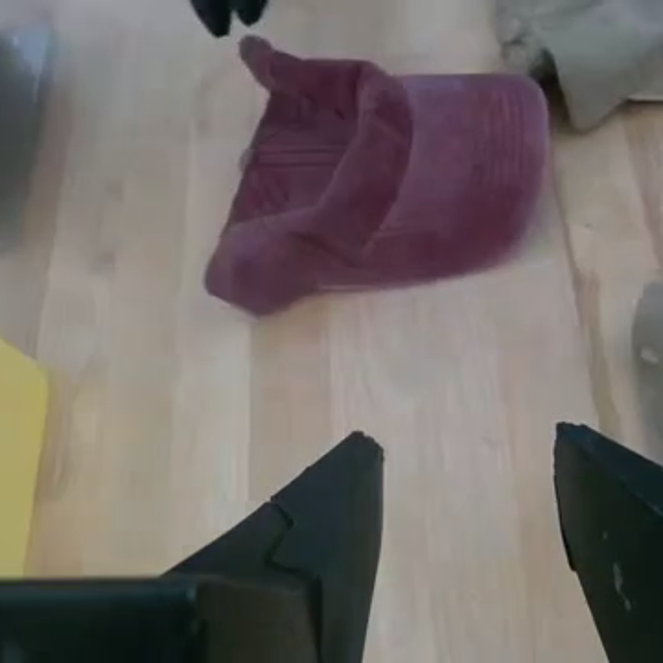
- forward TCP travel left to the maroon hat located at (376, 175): 0.23 meters
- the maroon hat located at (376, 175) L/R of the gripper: left
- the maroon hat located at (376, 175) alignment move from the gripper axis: left: 0.03 meters, then up: 0.03 meters
